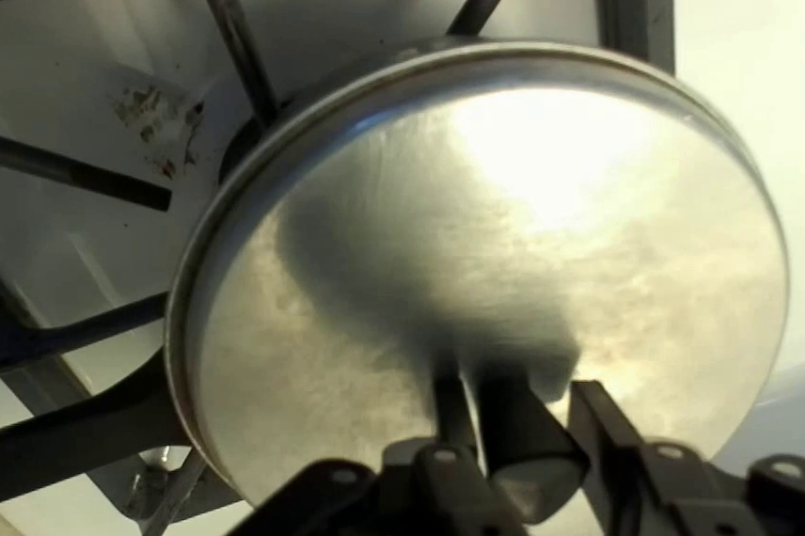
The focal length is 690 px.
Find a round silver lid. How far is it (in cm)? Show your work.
Pixel: (503, 210)
Edge pixels: (172, 294), (779, 229)
Span in pixels = sqrt((779 - 172)^2 + (294 - 229)^2) = 610 px
Physical span ≈ 13.8 cm
Distance = focal length * physical span / span in pixels = 690 * 13.8 / 610 = 15.6 cm
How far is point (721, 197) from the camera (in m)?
0.15
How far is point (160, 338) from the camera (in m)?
0.26
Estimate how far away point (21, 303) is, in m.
0.25
